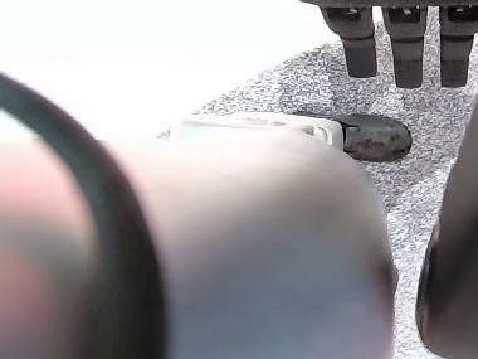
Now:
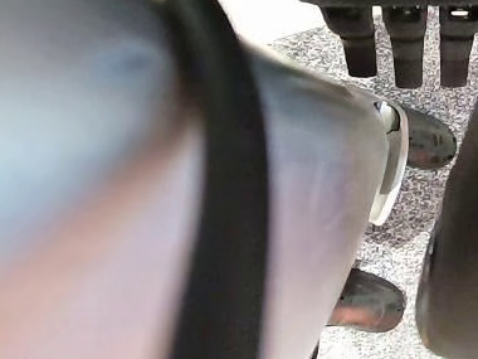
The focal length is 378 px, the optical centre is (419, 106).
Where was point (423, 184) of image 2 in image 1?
[391, 174]
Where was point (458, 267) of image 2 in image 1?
on the gripper
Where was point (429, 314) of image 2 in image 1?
on the gripper
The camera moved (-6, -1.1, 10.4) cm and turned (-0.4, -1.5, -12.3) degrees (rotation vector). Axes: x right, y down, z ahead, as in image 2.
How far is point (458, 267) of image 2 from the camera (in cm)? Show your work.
Same point in image 1: it moves with the camera, so can't triangulate
Depth by eye ≈ 9.2 cm
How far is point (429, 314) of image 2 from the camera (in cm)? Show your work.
Same point in image 1: it moves with the camera, so can't triangulate
Depth by eye ≈ 11.0 cm
